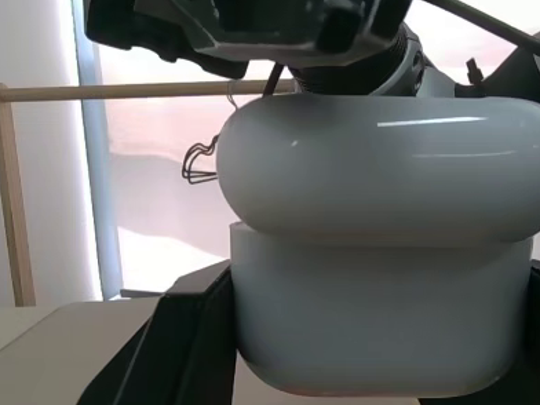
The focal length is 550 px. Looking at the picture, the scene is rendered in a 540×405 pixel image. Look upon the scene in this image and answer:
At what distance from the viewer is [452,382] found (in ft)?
0.27

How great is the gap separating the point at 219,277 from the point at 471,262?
4.2cm

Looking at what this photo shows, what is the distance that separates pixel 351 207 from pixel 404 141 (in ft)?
0.04

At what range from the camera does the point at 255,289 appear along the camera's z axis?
87 mm

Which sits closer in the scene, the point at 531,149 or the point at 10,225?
the point at 531,149

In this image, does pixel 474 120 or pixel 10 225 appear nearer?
pixel 474 120

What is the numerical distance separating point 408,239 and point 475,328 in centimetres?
2.0

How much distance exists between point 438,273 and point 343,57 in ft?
0.12

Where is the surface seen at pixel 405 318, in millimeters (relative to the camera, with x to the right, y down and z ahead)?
(22, 19, 83)

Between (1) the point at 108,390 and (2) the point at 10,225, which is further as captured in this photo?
(2) the point at 10,225

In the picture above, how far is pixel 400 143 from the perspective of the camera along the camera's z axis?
2.81 inches

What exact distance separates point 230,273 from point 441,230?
1.54 inches

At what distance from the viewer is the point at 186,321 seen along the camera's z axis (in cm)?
7.6

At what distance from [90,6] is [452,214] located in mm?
97

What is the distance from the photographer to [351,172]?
7.2cm

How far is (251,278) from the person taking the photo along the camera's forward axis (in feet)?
0.28

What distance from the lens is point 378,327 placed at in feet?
0.28

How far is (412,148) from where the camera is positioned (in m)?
0.07

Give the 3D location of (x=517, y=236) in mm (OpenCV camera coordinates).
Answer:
(37, 5, 76)

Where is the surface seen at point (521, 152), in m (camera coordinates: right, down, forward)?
(0.034, -0.007, 0.071)

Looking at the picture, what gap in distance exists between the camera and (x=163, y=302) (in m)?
0.08
